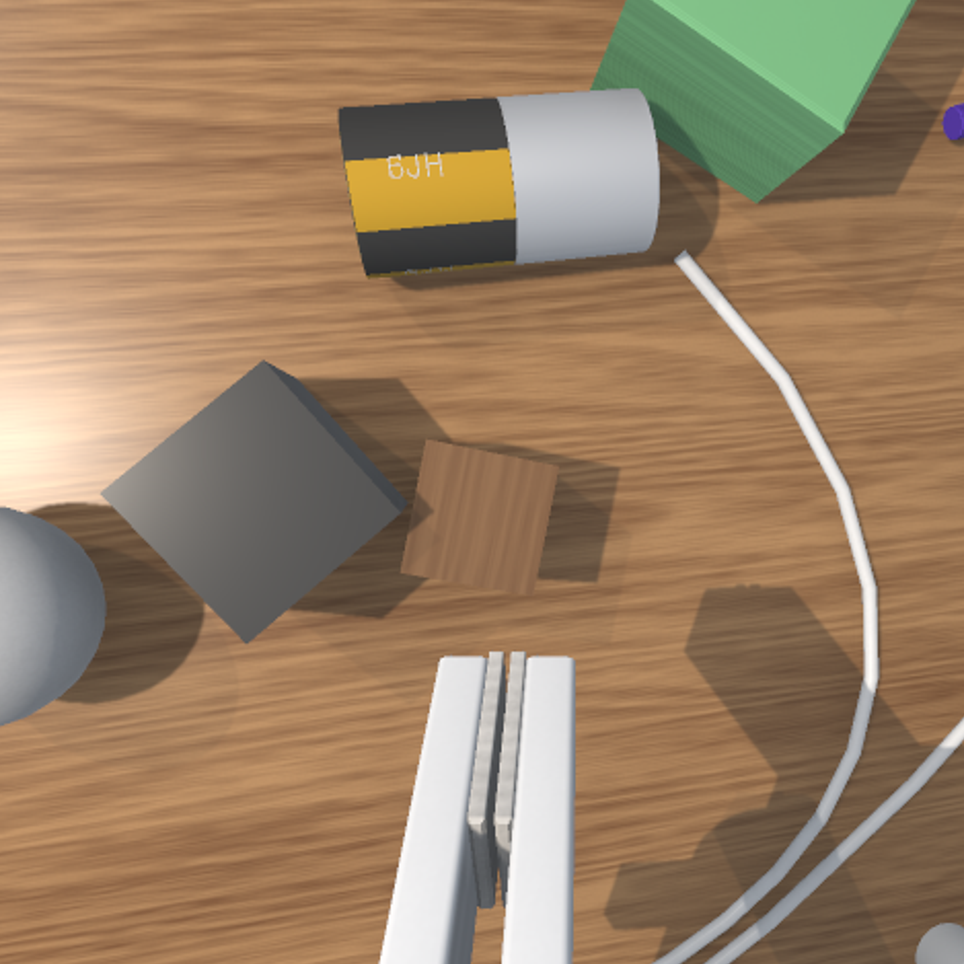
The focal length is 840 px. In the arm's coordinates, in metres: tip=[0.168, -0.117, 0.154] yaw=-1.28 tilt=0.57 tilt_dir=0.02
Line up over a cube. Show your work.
Cube: at (255, 498)
Going straight down, the gripper lands at: (481, 594)
Error right in the picture ≈ -0.043 m
Error up in the picture ≈ 0.025 m
Picture right, in the arm's axes = (cos(yaw), sin(yaw)) = (cos(-1.28), sin(-1.28)) = (0.287, -0.958)
Picture up, in the arm's axes = (-sin(yaw), cos(yaw)) = (0.958, 0.287)
Move = error right × picture right + error up × picture up = -0.043 × (0.287, -0.958) + 0.025 × (0.958, 0.287) = (0.012, 0.048) m
Goal = tip + move = (0.168, -0.117) + (0.012, 0.048) = (0.180, -0.069) m
Distance to move = √(0.012² + 0.048²) = 0.049 m
Already lined up (within 0.02 m)? 0.049 ≥ 0.02, so no
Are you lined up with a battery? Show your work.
Battery: at (500, 179)
Going straight down, the gripper lands at: (481, 594)
Error right in the picture ≈ 0.003 m
Error up in the picture ≈ 0.087 m
Picture right, in the arm's axes = (cos(yaw), sin(yaw)) = (cos(-1.28), sin(-1.28)) = (0.287, -0.958)
Picture up, in the arm's axes = (-sin(yaw), cos(yaw)) = (0.958, 0.287)
Move = error right × picture right + error up × picture up = 0.003 × (0.287, -0.958) + 0.087 × (0.958, 0.287) = (0.084, 0.022) m
Goal = tip + move = (0.168, -0.117) + (0.084, 0.022) = (0.252, -0.095) m
Distance to move = √(0.084² + 0.022²) = 0.087 m
Lined up (within 0.02 m)? 0.087 ≥ 0.02, so no
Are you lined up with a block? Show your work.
Block: at (479, 518)
Going straight down, the gripper lands at: (481, 594)
Error right in the picture ≈ -0.001 m
Error up in the picture ≈ 0.020 m
Picture right, in the arm's axes = (cos(yaw), sin(yaw)) = (cos(-1.28), sin(-1.28)) = (0.287, -0.958)
Picture up, in the arm's axes = (-sin(yaw), cos(yaw)) = (0.958, 0.287)
Move = error right × picture right + error up × picture up = -0.001 × (0.287, -0.958) + 0.020 × (0.958, 0.287) = (0.019, 0.007) m
Goal = tip + move = (0.168, -0.117) + (0.019, 0.007) = (0.187, -0.110) m
Distance to move = √(0.019² + 0.007²) = 0.02025 m
Lined up (within 0.02 m)? 0.02025 ≥ 0.02, so no
